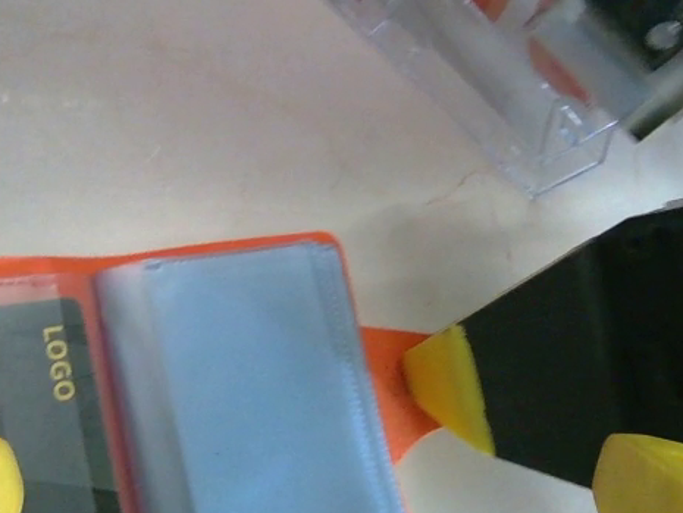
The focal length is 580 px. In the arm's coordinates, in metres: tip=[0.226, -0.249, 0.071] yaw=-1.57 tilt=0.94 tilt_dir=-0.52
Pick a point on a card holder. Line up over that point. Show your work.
Card holder: pixel (235, 415)
Where the gripper would land: (190, 462)
Gap right in the picture: about 0.011 m
Gap up in the picture: about 0.011 m
Picture right, in the arm's axes = (cos(yaw), sin(yaw)) = (cos(-1.57), sin(-1.57)) = (0.001, -1.000)
Picture up, in the arm's axes = (-sin(yaw), cos(yaw)) = (1.000, 0.001)
Move = gap right * picture right + gap up * picture up = 0.011 * (0.001, -1.000) + 0.011 * (1.000, 0.001) = (0.011, -0.011) m
Target = tip + move = (0.226, -0.249) + (0.011, -0.011) = (0.237, -0.260) m
Distance to move = sqrt(0.011^2 + (-0.011)^2) = 0.016 m
Lined up before moving (within 0.02 m)? 0.016 < 0.02, so yes
